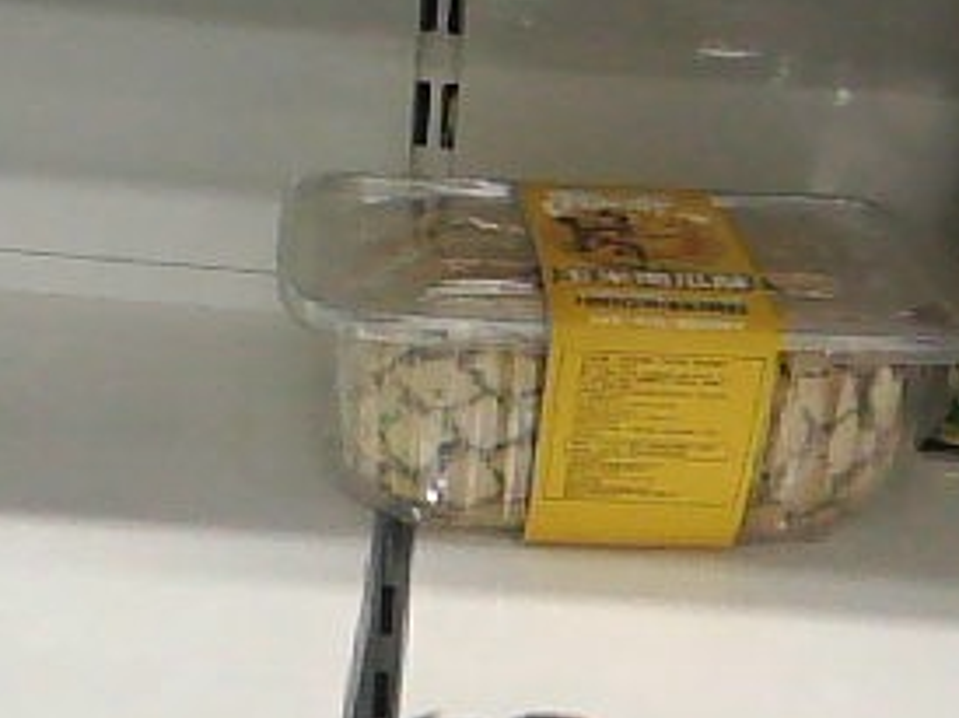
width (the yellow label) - 7 cm.
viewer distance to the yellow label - 54 cm.
